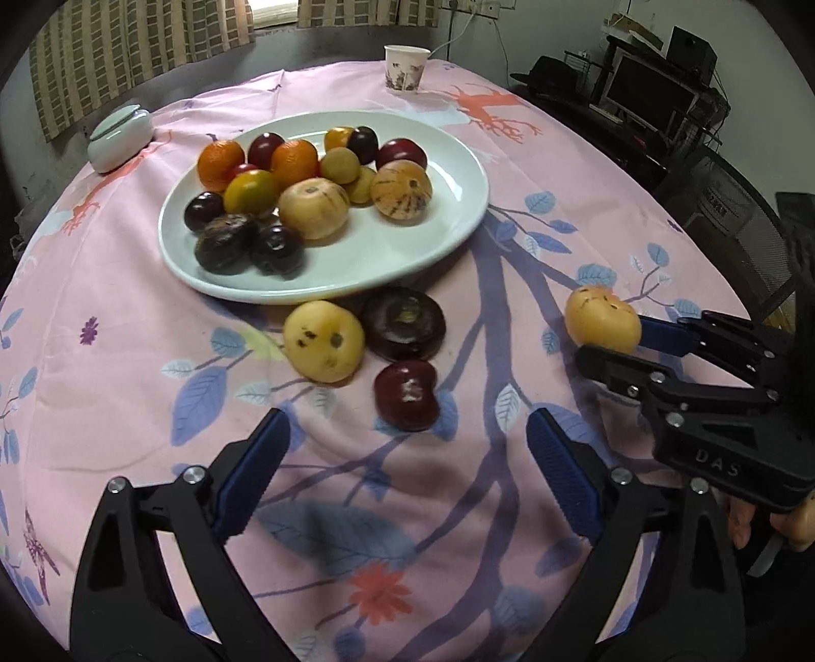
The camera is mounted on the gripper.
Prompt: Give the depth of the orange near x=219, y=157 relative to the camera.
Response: 19.6 cm

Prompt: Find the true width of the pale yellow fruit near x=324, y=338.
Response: 4.0 cm

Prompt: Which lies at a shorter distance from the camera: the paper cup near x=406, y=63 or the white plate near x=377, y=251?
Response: The white plate

